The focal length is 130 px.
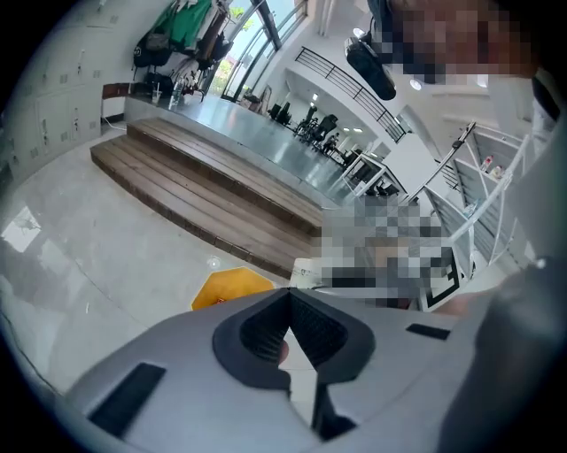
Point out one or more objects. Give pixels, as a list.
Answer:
- railed mezzanine [345,80]

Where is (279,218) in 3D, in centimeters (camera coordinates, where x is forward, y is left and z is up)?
(90.5, 3.8, 4.1)

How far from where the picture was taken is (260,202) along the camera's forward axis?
0.847 meters

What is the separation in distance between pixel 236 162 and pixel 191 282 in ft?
2.715

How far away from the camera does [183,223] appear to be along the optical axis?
1.853 ft

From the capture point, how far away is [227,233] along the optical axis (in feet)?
2.040

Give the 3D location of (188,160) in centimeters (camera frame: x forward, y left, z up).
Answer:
(70.4, 62.5, 41.1)

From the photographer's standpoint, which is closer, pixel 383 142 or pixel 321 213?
pixel 321 213

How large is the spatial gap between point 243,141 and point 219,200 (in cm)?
66.2

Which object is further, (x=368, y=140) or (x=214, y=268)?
(x=368, y=140)

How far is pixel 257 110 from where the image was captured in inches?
157.09

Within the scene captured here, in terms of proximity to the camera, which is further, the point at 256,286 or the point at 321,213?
the point at 321,213

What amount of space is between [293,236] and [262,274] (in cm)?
31.7

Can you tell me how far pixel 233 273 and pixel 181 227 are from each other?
0.473 metres

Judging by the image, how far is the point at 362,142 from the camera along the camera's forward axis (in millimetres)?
5650

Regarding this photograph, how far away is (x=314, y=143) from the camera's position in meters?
3.907

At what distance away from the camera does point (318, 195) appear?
115.3 centimetres

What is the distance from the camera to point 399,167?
4534 millimetres
